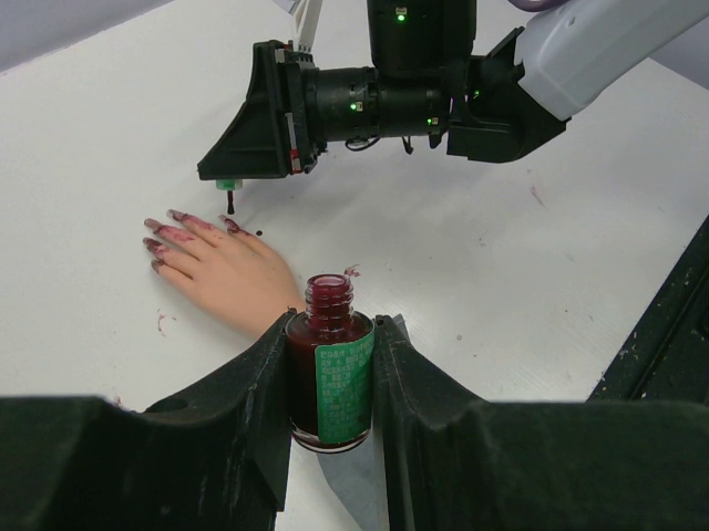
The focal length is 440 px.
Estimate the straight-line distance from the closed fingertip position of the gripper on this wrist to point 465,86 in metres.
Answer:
0.23

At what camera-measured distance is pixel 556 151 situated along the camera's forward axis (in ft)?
1.70

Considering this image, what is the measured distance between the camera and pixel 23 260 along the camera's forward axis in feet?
1.31

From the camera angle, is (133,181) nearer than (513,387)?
No

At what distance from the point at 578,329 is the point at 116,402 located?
41.3 cm

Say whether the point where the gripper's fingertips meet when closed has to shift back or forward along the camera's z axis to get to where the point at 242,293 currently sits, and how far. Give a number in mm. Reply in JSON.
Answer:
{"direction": "forward", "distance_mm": 204}

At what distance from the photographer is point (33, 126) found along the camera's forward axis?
474 millimetres

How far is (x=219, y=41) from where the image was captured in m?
0.56

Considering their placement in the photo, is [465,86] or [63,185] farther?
[63,185]

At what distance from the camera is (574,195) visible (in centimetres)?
48.7

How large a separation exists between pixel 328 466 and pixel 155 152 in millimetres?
371

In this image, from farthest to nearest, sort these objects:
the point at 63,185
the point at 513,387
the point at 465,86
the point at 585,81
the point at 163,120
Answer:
the point at 163,120, the point at 63,185, the point at 513,387, the point at 465,86, the point at 585,81

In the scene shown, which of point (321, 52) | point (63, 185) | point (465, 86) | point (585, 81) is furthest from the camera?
point (321, 52)

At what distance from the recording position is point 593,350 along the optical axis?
401 mm

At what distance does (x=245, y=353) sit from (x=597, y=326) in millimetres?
402

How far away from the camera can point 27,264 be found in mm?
397

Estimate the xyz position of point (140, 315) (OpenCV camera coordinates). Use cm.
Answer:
(-19.3, 4.0, 38.3)

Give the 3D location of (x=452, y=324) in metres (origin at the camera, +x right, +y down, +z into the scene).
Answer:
(0.088, 0.050, 0.402)

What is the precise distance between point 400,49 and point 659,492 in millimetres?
304

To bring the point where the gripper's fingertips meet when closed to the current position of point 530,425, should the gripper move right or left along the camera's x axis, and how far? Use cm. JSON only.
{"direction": "right", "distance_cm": 2.0}

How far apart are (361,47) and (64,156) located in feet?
1.26

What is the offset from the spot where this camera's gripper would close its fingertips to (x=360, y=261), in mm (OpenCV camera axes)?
(9, -28, 277)

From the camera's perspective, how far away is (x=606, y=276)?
0.44 m

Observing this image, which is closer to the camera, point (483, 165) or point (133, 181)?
point (133, 181)

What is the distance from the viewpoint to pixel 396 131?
1.118 ft

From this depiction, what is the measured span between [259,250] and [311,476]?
0.19 metres

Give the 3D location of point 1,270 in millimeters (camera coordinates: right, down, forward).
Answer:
(-326, 0, 392)
